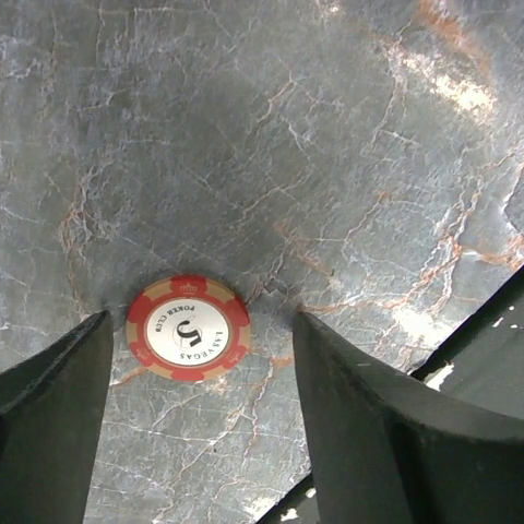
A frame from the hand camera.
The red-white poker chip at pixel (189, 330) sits 5.7 inches from the camera.
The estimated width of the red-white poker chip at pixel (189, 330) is 1.5 inches.
